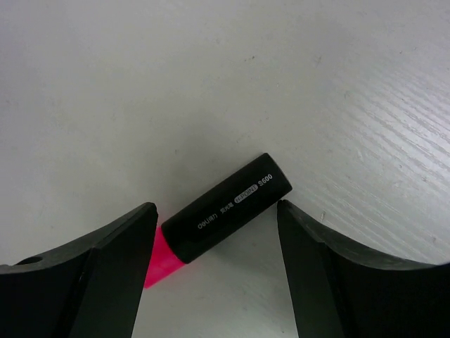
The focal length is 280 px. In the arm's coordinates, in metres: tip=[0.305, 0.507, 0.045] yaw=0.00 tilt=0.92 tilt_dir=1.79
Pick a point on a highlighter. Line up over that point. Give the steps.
Highlighter: pixel (222, 210)
Going straight down, the gripper lands at: (216, 207)
Gap right in the image ≈ 0.004 m
Gap up in the image ≈ -0.002 m
Image right, in the arm's axes = (cos(yaw), sin(yaw)) = (cos(0.00), sin(0.00)) = (1.000, 0.000)
Image up, in the arm's axes = (-sin(yaw), cos(yaw)) = (0.000, 1.000)
Move = gap right × image right + gap up × image up = 0.004 × (1.000, 0.000) + (-0.002) × (0.000, 1.000) = (0.004, -0.002) m
Goal = tip + move = (0.305, 0.507) + (0.004, -0.002) = (0.309, 0.505) m
Length of the move = √(0.004² + (-0.002)²) = 0.004 m
Lined up already (within 0.02 m)? 0.004 < 0.02, so yes
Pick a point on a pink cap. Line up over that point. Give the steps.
Pink cap: pixel (164, 263)
Going straight down, the gripper lands at: (216, 207)
Gap right in the image ≈ -0.029 m
Gap up in the image ≈ -0.032 m
Image right, in the arm's axes = (cos(yaw), sin(yaw)) = (cos(0.00), sin(0.00)) = (1.000, 0.000)
Image up, in the arm's axes = (-sin(yaw), cos(yaw)) = (0.000, 1.000)
Move = gap right × image right + gap up × image up = -0.029 × (1.000, 0.000) + (-0.032) × (0.000, 1.000) = (-0.029, -0.032) m
Goal = tip + move = (0.305, 0.507) + (-0.029, -0.032) = (0.276, 0.475) m
Length of the move = √((-0.029)² + (-0.032)²) = 0.043 m
Lined up already (within 0.02 m)? 0.043 ≥ 0.02, so no
